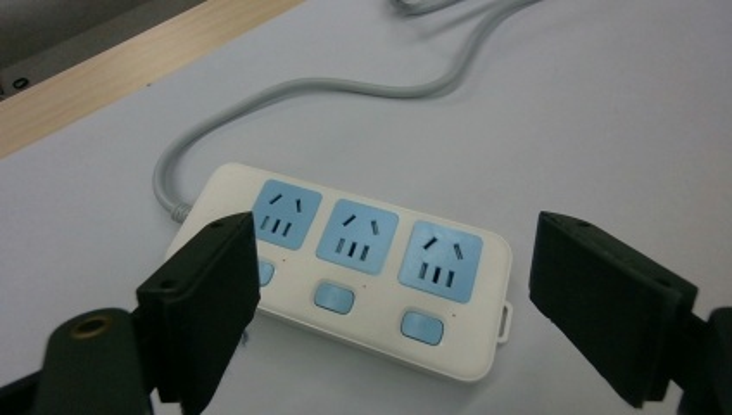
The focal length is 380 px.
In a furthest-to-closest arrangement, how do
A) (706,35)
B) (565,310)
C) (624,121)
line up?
(706,35) > (624,121) > (565,310)

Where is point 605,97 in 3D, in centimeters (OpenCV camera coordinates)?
(16.6, -7.7, 25.9)

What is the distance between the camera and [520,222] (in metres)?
0.22

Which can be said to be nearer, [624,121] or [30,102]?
[624,121]

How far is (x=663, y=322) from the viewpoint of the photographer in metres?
0.06

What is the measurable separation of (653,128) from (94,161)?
14.96 inches

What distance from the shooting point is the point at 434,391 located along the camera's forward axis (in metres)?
0.18

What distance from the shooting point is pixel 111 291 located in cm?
21.5

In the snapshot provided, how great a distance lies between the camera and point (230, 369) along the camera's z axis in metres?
0.19

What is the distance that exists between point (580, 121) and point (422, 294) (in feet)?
0.56

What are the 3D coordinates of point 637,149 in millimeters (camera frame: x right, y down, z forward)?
(174, -37, 237)

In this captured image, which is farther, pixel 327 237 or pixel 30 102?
pixel 30 102

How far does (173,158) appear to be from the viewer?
0.25m

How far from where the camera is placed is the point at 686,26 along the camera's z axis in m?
0.29

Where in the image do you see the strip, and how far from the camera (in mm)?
[363, 260], 183 mm

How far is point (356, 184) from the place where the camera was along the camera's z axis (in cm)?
23.7

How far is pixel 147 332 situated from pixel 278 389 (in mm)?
137

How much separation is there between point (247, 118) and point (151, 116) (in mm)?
75
